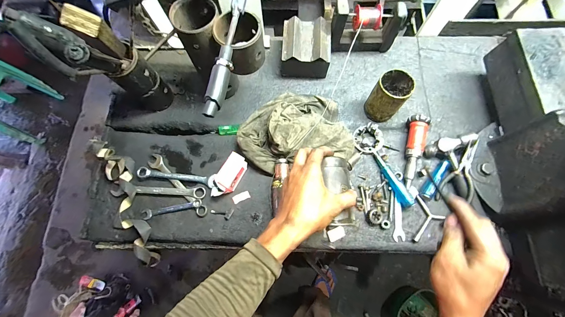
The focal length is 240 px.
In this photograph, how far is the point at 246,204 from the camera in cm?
59.0

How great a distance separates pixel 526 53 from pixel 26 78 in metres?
2.793

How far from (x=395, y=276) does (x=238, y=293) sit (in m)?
1.224

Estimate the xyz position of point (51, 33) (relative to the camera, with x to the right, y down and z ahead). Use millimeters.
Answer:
(-396, -214, 418)

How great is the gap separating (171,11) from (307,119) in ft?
1.124

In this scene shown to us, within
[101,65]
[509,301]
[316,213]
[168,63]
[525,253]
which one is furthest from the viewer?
[509,301]

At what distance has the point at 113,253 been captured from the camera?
1.347 metres

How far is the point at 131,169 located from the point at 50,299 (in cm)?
133.9

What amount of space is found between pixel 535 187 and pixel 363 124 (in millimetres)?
347

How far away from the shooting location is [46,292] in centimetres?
132.8

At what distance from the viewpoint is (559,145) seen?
0.418 m

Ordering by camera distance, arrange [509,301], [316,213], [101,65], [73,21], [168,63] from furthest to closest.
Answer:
[509,301] → [168,63] → [101,65] → [316,213] → [73,21]

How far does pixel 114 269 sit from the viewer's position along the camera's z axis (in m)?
1.354

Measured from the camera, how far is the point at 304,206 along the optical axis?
328 millimetres

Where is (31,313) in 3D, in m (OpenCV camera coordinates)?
(-1.342, 0.829, 1.303)

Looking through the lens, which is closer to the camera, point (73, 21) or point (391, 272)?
point (73, 21)

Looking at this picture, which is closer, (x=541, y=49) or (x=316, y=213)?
(x=316, y=213)

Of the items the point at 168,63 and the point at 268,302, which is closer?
the point at 168,63

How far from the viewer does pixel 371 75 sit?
0.667m

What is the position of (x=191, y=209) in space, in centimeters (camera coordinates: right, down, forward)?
(-21.7, 12.1, 58.4)

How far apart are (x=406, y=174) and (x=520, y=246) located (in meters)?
0.257

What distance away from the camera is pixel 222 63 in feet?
1.317

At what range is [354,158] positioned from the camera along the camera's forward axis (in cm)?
58.7
